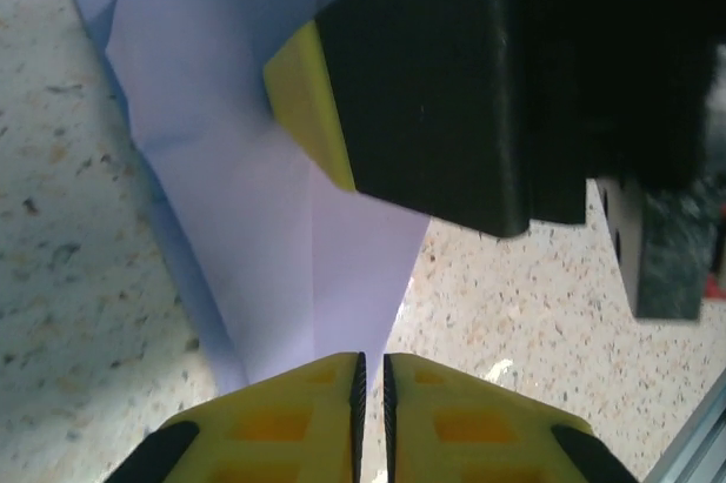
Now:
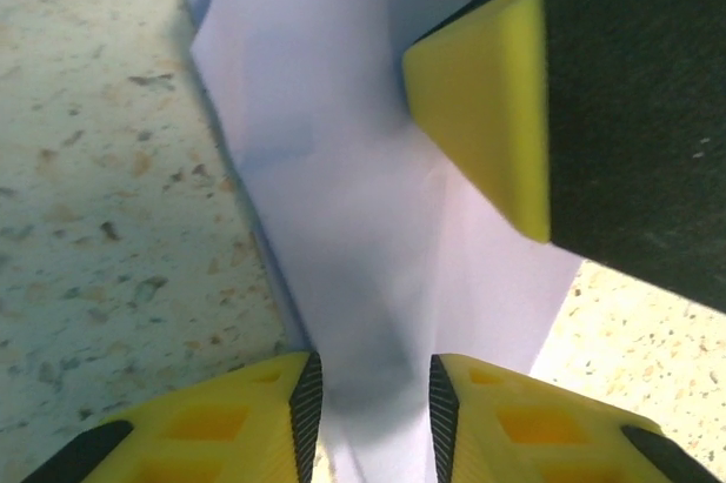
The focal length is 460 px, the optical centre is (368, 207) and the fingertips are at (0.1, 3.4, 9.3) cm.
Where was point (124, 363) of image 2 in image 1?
[43, 315]
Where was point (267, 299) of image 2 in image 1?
[165, 261]
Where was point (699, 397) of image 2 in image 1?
[548, 346]
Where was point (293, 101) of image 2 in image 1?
[184, 106]
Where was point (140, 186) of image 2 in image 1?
[56, 171]
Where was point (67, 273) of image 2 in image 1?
out of view
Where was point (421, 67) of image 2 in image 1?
[273, 81]
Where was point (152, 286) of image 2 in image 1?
[67, 251]
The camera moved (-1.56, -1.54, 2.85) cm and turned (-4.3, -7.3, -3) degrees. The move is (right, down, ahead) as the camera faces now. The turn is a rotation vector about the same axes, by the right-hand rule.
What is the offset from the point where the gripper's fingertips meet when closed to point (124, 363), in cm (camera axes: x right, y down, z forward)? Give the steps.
In image 1: (43, 315)
Lens distortion: small
With the camera's turn undone = (43, 315) rotated by (4.3, 7.3, 3) degrees = (124, 258)
Disparity in y = 258 - 363 = -105 px
Pixels from centre = 258 - 207 = 51 px
Depth = (focal length * move down - pixels from centre * move ahead) / disparity = (460 * (-1.54) - 51 * 2.85) / (-105) = (-708.4 - 145.35) / (-105) = -853.75 / (-105) = 8.1 cm
Right of the camera = (x - centre x) * depth / focal length = (124 - 368) * 8.1 / 460 = -4.3 cm
Down from the camera = (y - centre y) * depth / focal length = (363 - 207) * 8.1 / 460 = 2.7 cm
Offset = (right, down, depth) - fingertips = (-4.3, 2.7, 8.1) - (0.1, 3.4, 9.3) = (-4.4, -0.7, -1.2) cm
Between the fingers? maybe
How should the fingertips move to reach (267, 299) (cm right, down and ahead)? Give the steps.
In image 1: (165, 261)
Lens distortion: small
With the camera's turn undone = (165, 261) rotated by (4.3, 7.3, 3) degrees = (231, 216)
Disparity in y = 216 - 299 = -83 px
Pixels from centre = 216 - 207 = 9 px
Depth = (focal length * move down - pixels from centre * move ahead) / disparity = (460 * (-1.54) - 9 * 2.85) / (-83) = (-708.4 - 25.65) / (-83) = -734.05 / (-83) = 8.8 cm
Right of the camera = (x - centre x) * depth / focal length = (267 - 368) * 8.8 / 460 = -1.9 cm
Down from the camera = (y - centre y) * depth / focal length = (299 - 207) * 8.8 / 460 = 1.8 cm
Offset = (right, down, depth) - fingertips = (-1.9, 1.8, 8.8) - (0.1, 3.4, 9.3) = (-2.0, -1.6, -0.5) cm
Between the fingers? maybe
